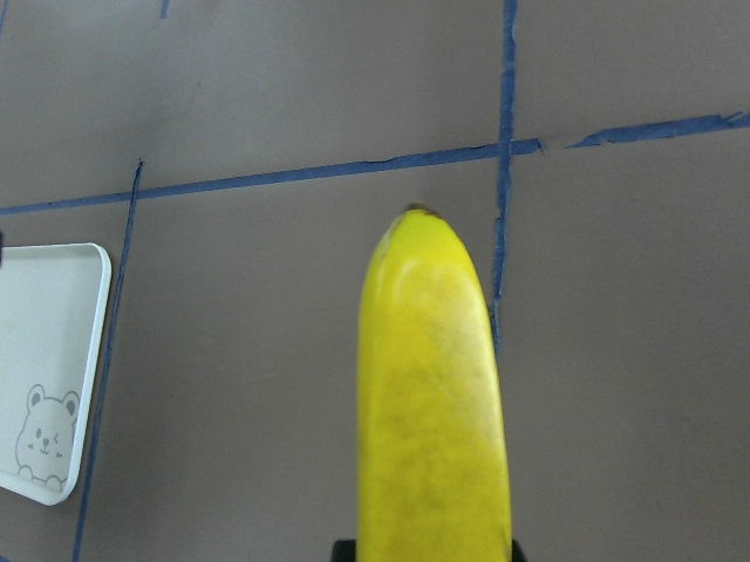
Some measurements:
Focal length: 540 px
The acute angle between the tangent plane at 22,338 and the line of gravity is 89°.
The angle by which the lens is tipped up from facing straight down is 32°.
